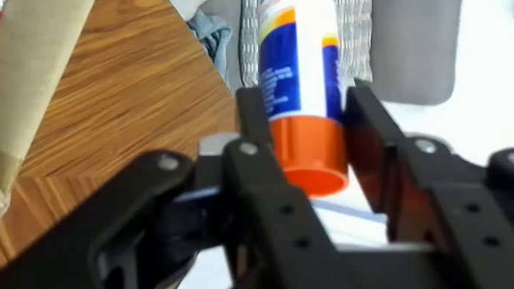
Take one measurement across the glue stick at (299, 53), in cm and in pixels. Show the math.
Actual size: about 2.5 cm
Edge pixels: (259, 57), (339, 51)
Size in the image = sqrt((339 - 259)^2 + (57 - 51)^2) = 80 px
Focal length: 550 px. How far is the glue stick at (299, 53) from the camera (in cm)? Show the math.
Depth = focal length * actual size / size in the image = 550 * 2.5 / 80 = 17.2 cm
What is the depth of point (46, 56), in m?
0.253
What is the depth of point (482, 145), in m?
1.983
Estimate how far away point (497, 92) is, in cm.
190.0
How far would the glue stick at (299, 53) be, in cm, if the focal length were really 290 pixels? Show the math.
Depth = focal length * actual size / size in the image = 290 * 2.5 / 80 = 9.1 cm
